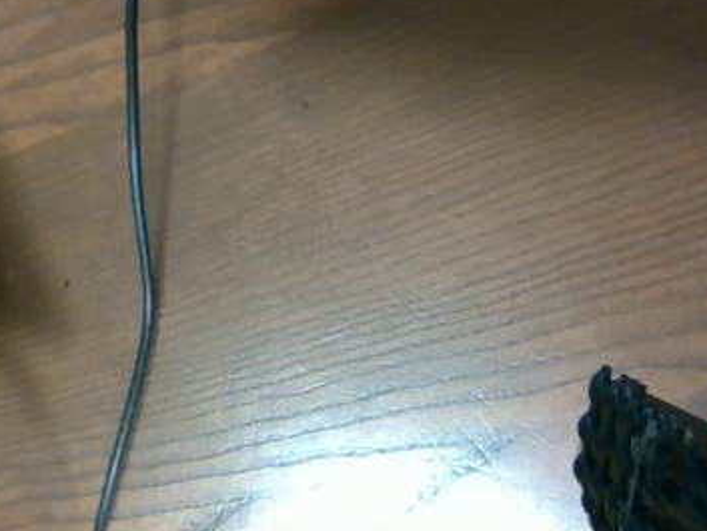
Question: Guess how far the spot at column 49, row 35 is from the lens. Use meters.
Answer: ~0.271 meters

Question: Give me the depth of the spot at column 645, row 107. Use meters.
Answer: ~0.258 meters

Question: Need depth of the spot at column 691, row 329 from the camera. Use meters.
Answer: ~0.262 meters

Question: What is the depth value of the spot at column 25, row 437 in meters?
Answer: ~0.282 meters

Question: What distance is the spot at column 99, row 165 from the camera at in meters?
Answer: ~0.273 meters

Question: I'd like the distance from the camera to the spot at column 5, row 177. Use meters.
Answer: ~0.276 meters

